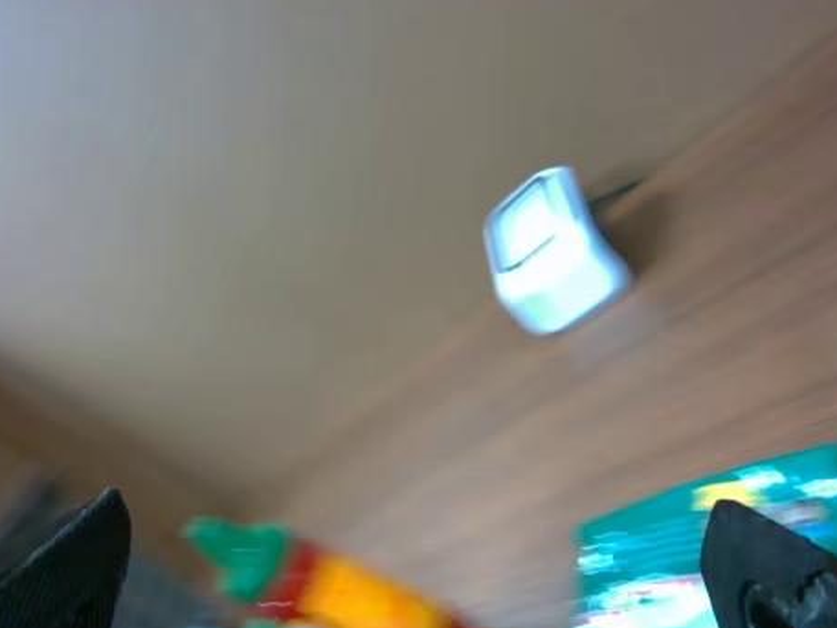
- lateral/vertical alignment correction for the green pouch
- Right by 10.0 centimeters / down by 15.3 centimeters
